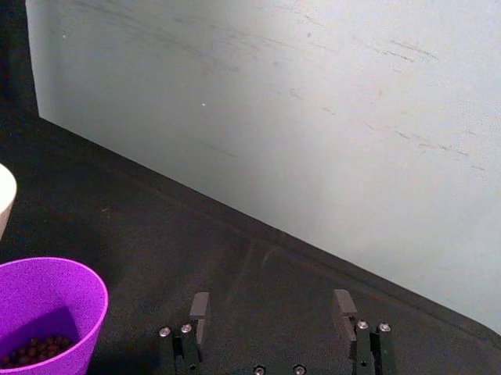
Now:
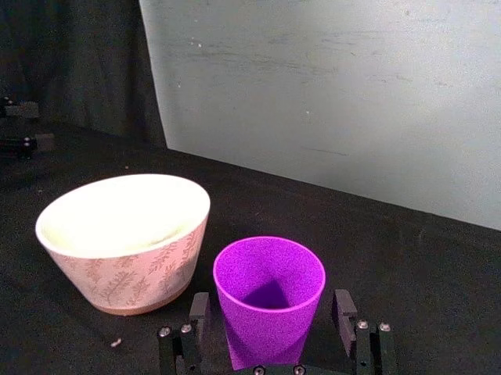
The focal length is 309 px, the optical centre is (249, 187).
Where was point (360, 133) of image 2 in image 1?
[249, 138]
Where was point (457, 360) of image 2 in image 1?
out of view
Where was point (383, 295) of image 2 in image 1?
[210, 318]
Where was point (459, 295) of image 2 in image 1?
[281, 320]
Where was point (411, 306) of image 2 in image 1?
[233, 331]
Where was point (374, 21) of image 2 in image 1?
[279, 32]
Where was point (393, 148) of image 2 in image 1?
[276, 159]
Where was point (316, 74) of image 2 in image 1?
[217, 68]
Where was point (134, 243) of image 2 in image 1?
out of view
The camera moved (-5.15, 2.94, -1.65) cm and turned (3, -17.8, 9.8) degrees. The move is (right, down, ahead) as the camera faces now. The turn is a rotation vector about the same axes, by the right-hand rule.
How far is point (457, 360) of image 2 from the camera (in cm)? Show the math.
In image 1: out of view, so can't triangulate
Depth by eye ≈ 22.5 cm
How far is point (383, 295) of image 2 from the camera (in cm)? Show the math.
In image 1: (210, 318)
Lens distortion: small
Without the rotation = (210, 318) rotated by (-3, 17.8, -9.8) degrees = (332, 337)
Disparity in x = 332 - 383 = -51 px
Pixels from centre = 332 - 249 = 83 px
Depth = (focal length · move right - pixels from centre · move ahead) / disparity = (309 · (-5.15) - 83 · (-1.65)) / (-51) = (-1591.35 - (-136.95)) / (-51) = -1454.4 / (-51) = 28.5 cm
